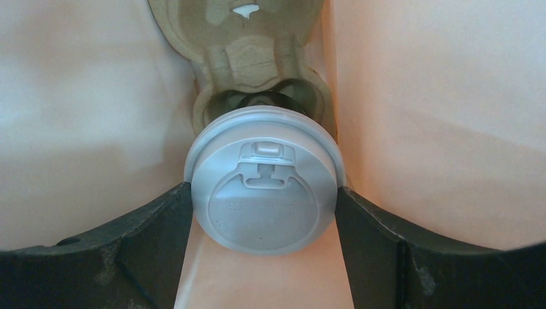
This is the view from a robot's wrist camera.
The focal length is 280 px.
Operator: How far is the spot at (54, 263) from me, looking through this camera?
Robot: Somewhere near 5 centimeters.
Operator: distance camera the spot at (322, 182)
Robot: About 13 centimeters from the camera.
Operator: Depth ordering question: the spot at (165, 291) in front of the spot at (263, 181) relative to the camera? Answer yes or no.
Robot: yes
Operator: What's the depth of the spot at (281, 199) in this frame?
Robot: Its depth is about 14 centimeters.
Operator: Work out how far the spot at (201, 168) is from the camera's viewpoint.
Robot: 13 centimeters, roughly.
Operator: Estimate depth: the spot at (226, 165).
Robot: It's roughly 13 centimeters from the lens.
